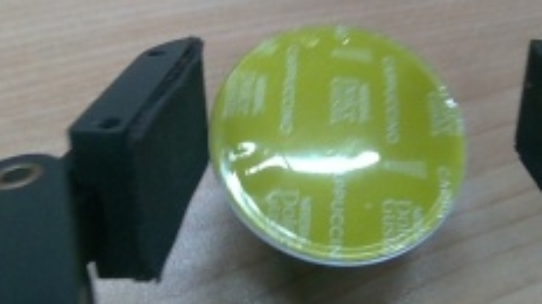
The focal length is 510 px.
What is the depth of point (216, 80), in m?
0.15
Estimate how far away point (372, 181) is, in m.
0.10
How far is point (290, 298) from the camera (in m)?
0.12
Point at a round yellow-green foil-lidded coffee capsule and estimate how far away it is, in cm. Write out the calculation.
Pixel: (339, 141)
Edges: (211, 146), (463, 146)
Span in the image = 463 - 211 = 252 px
Actual span ≈ 5.1 cm
Distance from the camera = focal length × actual span / span in the image = 510 × 5.1 / 252 = 10.3 cm
